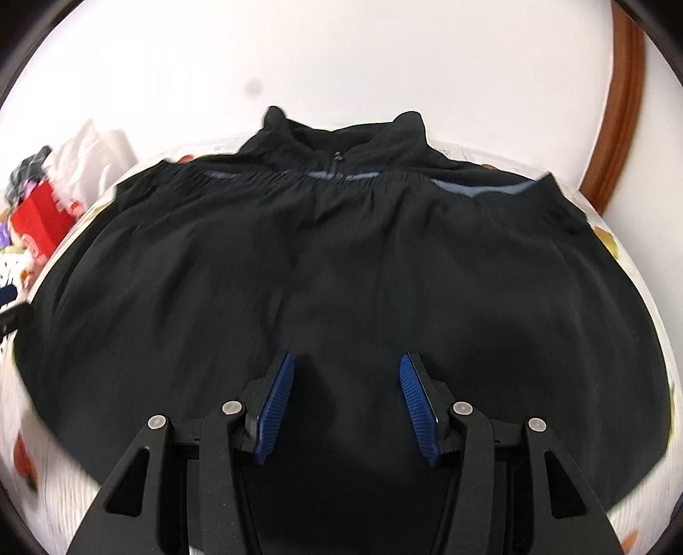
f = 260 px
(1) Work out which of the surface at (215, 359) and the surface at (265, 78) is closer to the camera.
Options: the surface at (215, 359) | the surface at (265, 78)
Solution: the surface at (215, 359)
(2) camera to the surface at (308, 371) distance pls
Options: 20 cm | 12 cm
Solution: 12 cm
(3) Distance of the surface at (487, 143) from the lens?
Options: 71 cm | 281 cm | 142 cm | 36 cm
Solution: 36 cm
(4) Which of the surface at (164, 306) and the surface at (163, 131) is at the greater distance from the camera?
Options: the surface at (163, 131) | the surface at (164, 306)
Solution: the surface at (163, 131)
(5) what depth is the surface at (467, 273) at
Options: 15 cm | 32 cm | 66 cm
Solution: 15 cm
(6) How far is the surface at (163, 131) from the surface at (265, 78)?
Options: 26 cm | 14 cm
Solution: 26 cm
